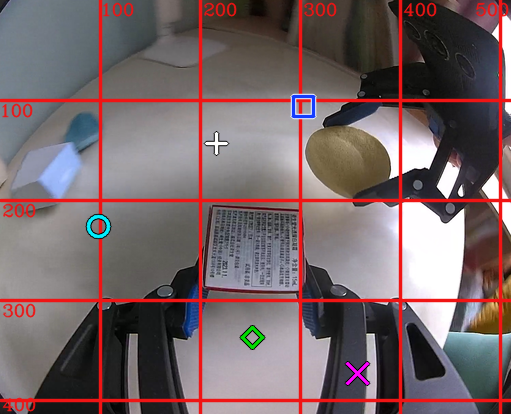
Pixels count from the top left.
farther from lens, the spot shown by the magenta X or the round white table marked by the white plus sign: the round white table marked by the white plus sign
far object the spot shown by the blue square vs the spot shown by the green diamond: the spot shown by the blue square
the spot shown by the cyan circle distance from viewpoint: 166 mm
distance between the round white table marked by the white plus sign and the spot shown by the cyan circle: 157 mm
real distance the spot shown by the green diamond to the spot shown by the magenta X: 127 mm
